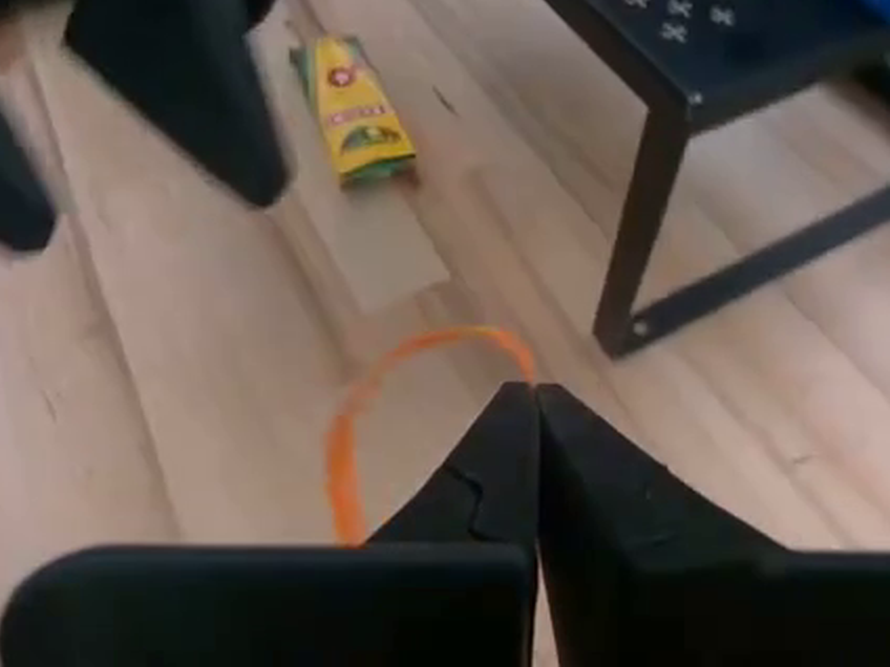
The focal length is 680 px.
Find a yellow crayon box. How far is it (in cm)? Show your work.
Pixel: (364, 131)
Edges: (319, 123), (385, 97)
Size in pixels = √((385 − 319)² + (123 − 97)²) = 71 px
Real size ≈ 3.5 cm
Distance from the camera = focal length × real size ÷ size in pixels = 680 × 3.5 ÷ 71 = 33.5 cm
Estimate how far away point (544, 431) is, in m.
0.086
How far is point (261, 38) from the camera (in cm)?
38.4
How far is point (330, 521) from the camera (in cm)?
23.9
